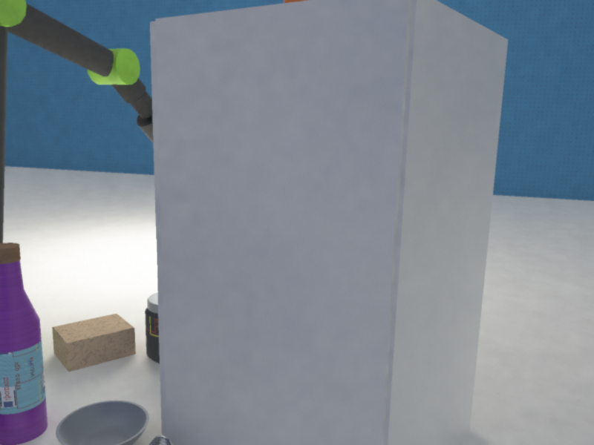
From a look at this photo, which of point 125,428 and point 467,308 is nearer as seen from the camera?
point 467,308

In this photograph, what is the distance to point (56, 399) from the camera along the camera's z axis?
2.337 feet

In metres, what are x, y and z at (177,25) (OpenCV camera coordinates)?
(-0.110, -0.181, 0.485)

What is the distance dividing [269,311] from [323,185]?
0.129 metres

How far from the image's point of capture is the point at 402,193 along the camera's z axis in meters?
0.389

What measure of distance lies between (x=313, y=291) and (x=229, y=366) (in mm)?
134

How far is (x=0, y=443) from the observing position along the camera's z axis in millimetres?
613

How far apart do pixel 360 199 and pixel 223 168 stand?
0.140 metres

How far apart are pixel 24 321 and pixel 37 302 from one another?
51.8 cm

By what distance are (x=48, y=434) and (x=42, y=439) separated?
0.011 m

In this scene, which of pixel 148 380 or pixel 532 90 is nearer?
pixel 148 380

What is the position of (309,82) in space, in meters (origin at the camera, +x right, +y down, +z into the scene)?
(0.010, -0.110, 0.414)

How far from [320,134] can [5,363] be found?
450 millimetres

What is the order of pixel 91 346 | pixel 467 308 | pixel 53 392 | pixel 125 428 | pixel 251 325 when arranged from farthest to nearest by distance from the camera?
1. pixel 91 346
2. pixel 53 392
3. pixel 125 428
4. pixel 467 308
5. pixel 251 325

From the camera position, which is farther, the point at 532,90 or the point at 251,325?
the point at 532,90

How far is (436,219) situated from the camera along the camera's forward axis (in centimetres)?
45.5

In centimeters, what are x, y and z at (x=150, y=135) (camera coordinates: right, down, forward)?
(-31.0, -18.5, 111.8)

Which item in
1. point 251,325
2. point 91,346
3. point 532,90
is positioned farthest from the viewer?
point 532,90

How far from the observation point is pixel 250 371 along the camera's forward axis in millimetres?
497

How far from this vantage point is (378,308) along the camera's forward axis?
40.9 centimetres

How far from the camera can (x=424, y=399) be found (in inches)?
19.38

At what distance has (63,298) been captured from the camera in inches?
43.17

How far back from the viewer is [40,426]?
631 millimetres
